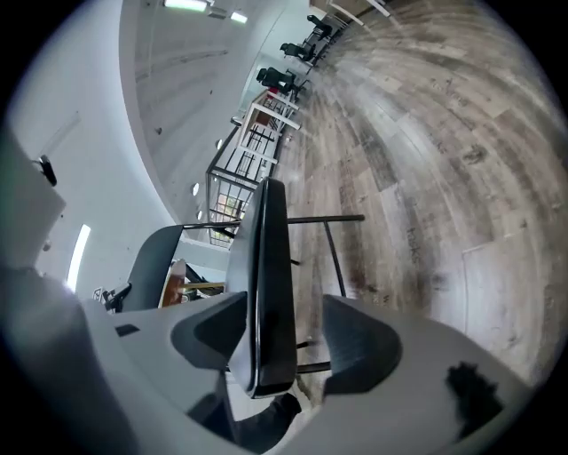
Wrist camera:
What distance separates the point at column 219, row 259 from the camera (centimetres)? 518.3 cm
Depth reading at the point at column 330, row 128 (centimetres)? 86.3 cm
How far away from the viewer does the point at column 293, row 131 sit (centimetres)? 186.6 cm
